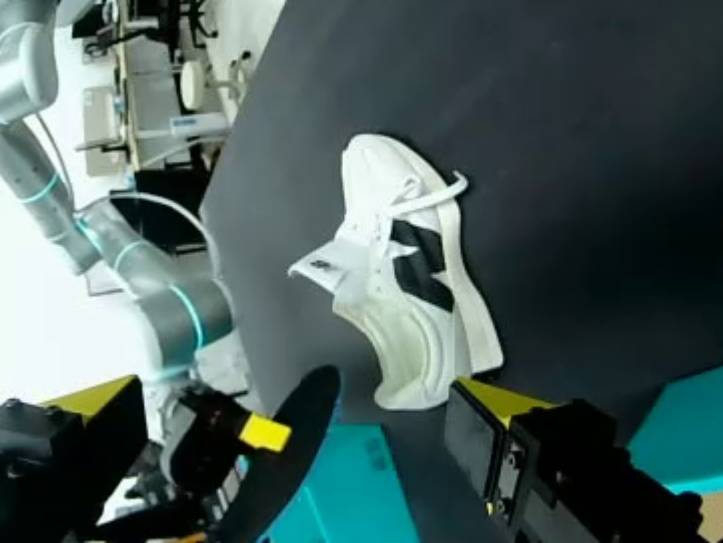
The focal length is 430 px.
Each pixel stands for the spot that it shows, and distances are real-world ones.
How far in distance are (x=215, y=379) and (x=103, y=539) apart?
160.5cm

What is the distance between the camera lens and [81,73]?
3211mm

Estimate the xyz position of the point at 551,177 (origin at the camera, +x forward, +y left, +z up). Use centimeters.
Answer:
(31.7, -15.8, 7.2)

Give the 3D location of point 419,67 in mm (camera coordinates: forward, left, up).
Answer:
(404, -66, 210)

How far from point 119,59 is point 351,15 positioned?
384.4 cm

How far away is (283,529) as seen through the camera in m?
0.801

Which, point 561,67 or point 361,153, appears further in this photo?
point 361,153

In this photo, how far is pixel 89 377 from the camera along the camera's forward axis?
2.638 metres

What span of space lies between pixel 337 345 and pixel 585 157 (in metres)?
0.480

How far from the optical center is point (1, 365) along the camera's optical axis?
2.283 metres

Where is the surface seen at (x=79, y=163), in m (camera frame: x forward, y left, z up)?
(3.007, 2.444, 0.906)

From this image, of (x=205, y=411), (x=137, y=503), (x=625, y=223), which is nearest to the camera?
(x=625, y=223)

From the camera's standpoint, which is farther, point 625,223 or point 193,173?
point 193,173

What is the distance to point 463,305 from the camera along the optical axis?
39.6 cm

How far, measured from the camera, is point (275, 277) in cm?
82.4

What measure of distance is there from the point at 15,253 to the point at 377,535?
135.82 inches

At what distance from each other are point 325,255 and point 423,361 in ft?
0.424

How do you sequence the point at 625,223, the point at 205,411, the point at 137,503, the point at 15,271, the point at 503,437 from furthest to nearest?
the point at 15,271
the point at 137,503
the point at 205,411
the point at 625,223
the point at 503,437

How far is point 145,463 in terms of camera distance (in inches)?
91.83

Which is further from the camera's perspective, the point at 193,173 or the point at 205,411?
the point at 193,173

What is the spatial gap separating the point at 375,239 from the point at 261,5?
2.495 m

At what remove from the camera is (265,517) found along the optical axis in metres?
0.278

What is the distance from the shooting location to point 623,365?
0.951 ft
